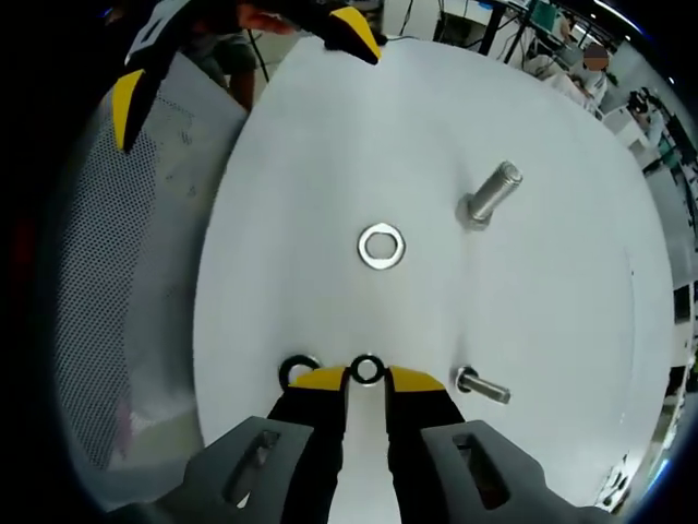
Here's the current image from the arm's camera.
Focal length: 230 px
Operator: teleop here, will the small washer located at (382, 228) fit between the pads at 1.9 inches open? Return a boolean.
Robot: true
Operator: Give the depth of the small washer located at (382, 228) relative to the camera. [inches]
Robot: The camera is 6.8 inches from the small washer located at (382, 228).
